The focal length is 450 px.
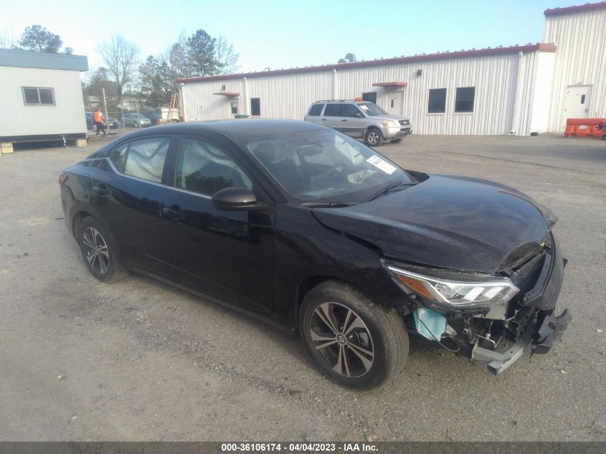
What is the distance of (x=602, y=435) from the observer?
2488 mm

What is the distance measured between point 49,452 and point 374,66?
2660 centimetres

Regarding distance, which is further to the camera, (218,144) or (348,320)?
(218,144)

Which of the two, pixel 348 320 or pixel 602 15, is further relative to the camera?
pixel 602 15

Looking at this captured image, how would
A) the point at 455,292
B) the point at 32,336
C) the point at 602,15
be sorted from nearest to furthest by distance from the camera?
the point at 455,292 → the point at 32,336 → the point at 602,15

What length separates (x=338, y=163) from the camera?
3.84 meters

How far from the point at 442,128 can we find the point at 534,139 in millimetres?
5423

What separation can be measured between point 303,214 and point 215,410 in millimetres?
1362

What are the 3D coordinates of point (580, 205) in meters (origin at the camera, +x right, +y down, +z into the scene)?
(4.64, -0.36, 7.58)

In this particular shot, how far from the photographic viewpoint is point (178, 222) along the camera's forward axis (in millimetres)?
3736

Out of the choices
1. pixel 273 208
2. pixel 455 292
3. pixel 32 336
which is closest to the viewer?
pixel 455 292

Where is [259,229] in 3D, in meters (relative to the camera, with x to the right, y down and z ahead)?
(-0.30, 0.01, 3.16)

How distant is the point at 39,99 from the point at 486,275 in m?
23.1

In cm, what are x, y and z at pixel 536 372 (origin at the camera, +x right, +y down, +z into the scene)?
(157, 98, 305)

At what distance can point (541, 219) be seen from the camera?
3.23m

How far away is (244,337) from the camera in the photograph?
368 cm

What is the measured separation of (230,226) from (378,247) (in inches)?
46.7

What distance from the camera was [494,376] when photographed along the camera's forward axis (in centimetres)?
306

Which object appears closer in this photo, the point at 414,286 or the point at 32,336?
the point at 414,286

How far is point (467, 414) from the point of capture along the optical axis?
2713mm

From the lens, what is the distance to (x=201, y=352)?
3.49m

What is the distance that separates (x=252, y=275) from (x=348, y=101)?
17.0 metres

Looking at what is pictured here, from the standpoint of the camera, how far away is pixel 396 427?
2.64 m
